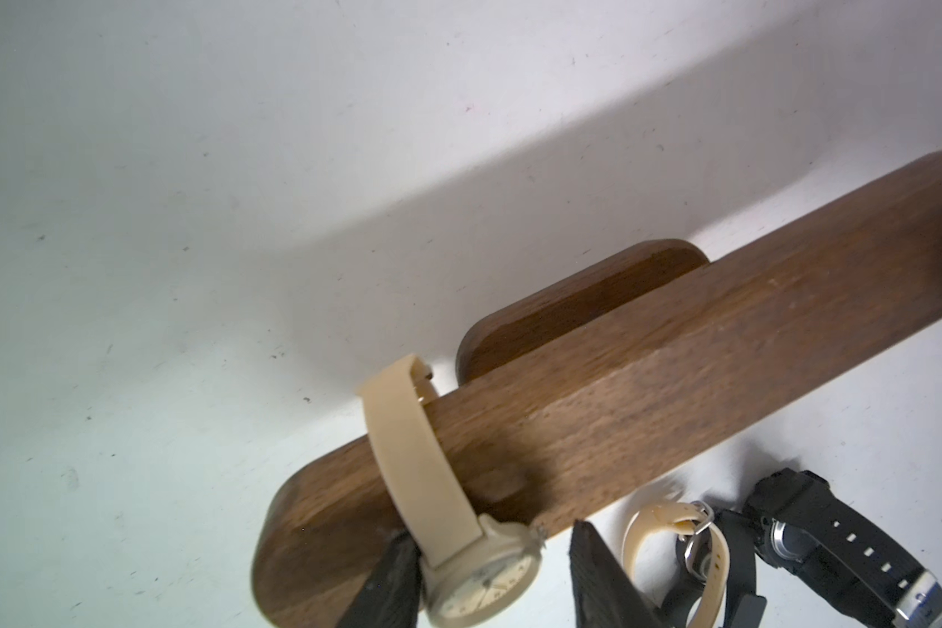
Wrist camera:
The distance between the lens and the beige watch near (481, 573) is 8 cm.
